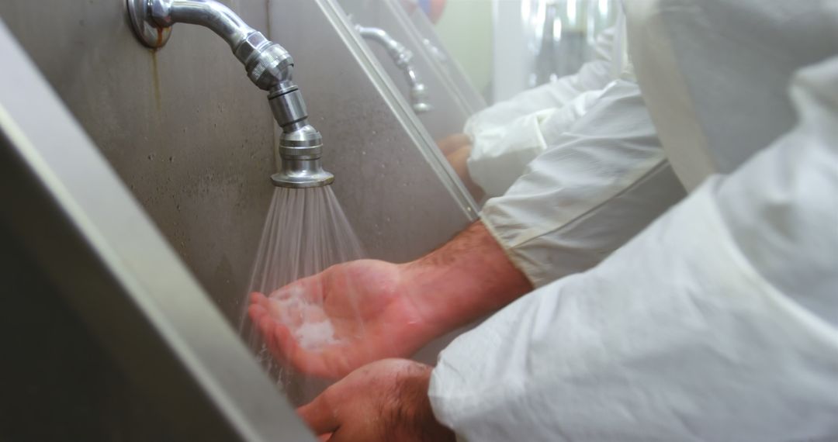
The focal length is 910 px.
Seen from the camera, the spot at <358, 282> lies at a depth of 104 centimetres.
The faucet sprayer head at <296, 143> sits 80 centimetres from the camera.
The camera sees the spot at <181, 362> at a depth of 52 centimetres.
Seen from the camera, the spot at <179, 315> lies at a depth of 53 centimetres.
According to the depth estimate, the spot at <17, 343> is 54 centimetres from the camera.
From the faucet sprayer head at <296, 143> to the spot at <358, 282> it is 28 centimetres.
